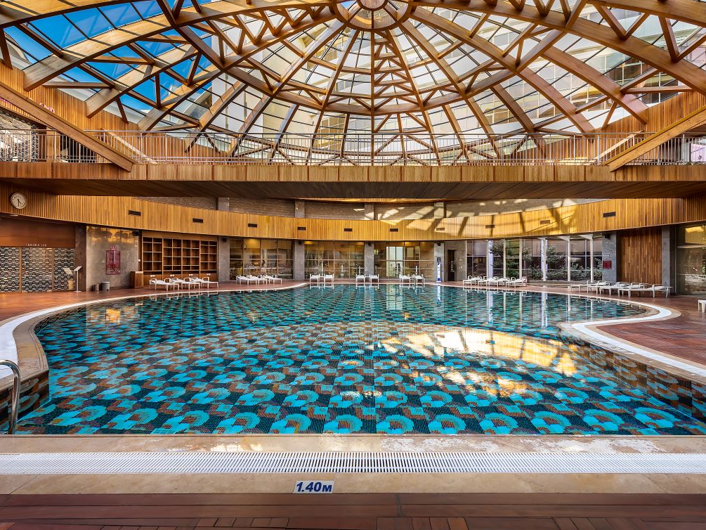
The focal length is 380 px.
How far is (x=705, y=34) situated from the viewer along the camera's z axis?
12.3m

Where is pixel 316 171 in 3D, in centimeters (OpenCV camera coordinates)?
(-114, -299, 1211)

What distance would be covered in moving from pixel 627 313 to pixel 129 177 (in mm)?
15559

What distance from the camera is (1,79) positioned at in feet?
43.4

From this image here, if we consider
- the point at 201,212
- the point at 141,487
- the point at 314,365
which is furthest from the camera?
the point at 201,212

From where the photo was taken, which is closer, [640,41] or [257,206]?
[640,41]

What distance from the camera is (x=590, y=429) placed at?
3.66 metres

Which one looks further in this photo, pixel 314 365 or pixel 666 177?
pixel 666 177

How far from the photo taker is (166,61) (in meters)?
16.6

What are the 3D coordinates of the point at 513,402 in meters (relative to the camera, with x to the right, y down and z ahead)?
(1.88, 1.60, 4.39)

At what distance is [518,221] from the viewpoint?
21894mm

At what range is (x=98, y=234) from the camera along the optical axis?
1794cm

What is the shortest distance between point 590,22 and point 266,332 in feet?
46.4

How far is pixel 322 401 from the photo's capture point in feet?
14.8

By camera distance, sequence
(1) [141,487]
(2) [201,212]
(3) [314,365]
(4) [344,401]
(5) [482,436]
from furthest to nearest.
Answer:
(2) [201,212] → (3) [314,365] → (4) [344,401] → (5) [482,436] → (1) [141,487]

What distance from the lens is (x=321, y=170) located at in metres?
12.1

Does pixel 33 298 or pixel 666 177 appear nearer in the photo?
pixel 666 177

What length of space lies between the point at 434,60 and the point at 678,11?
30.9 ft

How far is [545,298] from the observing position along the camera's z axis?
15266 mm

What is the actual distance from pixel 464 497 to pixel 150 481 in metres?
1.84

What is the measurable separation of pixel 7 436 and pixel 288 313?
828 centimetres

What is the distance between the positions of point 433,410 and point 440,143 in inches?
898

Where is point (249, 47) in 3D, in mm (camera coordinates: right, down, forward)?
(-4506, -9550, 16708)
